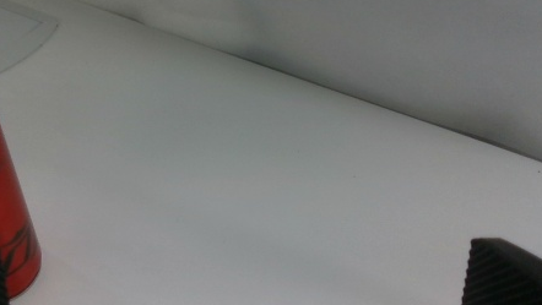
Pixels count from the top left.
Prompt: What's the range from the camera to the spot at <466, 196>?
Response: 478 mm.

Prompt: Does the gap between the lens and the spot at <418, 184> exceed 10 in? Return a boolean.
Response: True

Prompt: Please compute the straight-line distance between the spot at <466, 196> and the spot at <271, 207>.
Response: 162 mm.

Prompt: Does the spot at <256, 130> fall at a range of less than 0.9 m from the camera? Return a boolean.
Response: True

